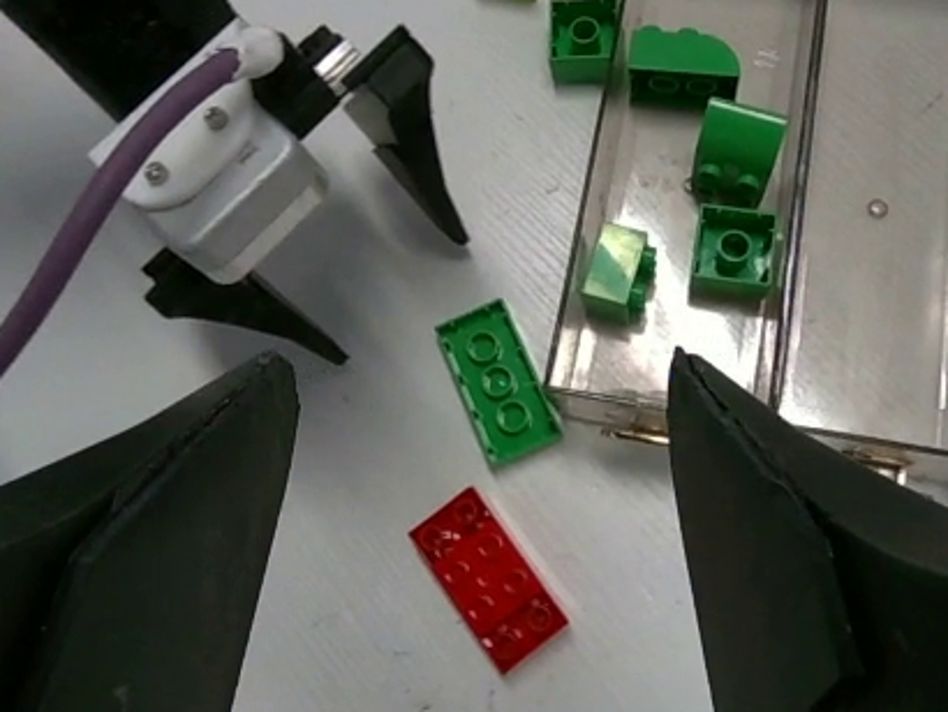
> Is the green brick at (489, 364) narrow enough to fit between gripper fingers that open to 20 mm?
no
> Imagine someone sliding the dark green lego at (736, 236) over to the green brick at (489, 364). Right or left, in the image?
left
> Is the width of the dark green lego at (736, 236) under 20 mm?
no
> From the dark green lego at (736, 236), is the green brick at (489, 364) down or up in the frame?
down
